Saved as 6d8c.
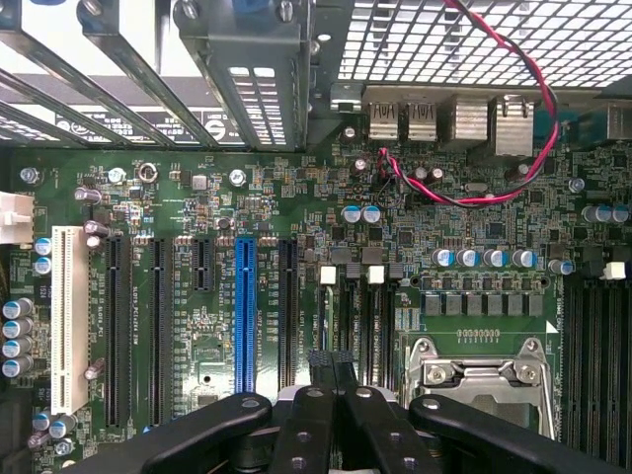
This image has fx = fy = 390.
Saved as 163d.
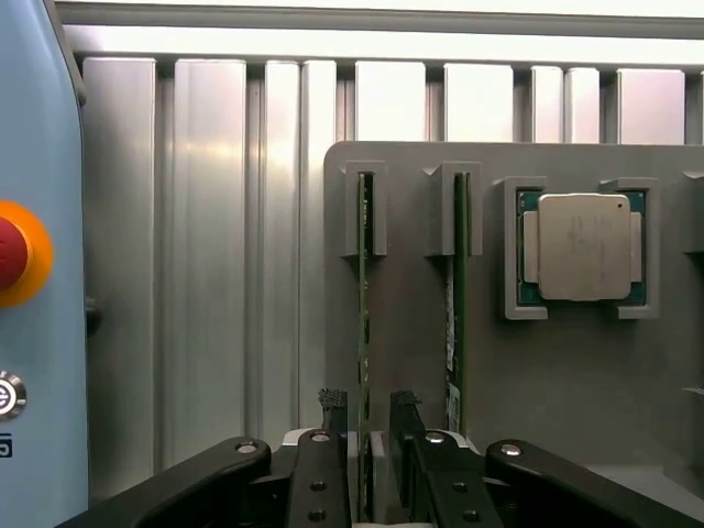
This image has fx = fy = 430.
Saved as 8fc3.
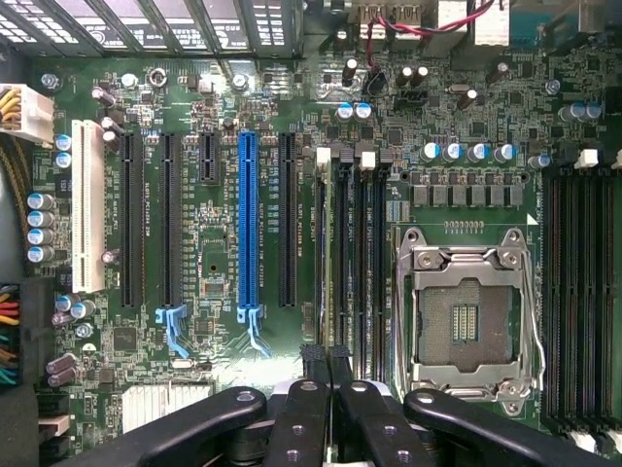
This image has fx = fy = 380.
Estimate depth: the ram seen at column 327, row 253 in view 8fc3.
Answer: 0.203 metres.
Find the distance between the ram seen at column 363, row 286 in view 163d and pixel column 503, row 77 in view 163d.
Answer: 0.118 metres.
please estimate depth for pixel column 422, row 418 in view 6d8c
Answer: 0.096 metres.
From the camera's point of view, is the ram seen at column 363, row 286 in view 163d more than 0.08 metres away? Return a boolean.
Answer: True
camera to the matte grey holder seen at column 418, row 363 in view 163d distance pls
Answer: 0.184 metres.
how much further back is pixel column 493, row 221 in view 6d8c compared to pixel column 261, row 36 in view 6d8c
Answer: 0.114 metres.
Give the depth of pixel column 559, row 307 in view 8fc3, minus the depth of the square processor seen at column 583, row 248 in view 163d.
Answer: 0.037 metres.
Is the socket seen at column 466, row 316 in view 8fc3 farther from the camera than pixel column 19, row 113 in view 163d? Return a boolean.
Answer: True
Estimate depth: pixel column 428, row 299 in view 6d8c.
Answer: 0.189 metres.
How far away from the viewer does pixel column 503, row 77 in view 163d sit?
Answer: 0.194 metres.
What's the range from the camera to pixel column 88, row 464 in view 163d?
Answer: 0.162 metres.
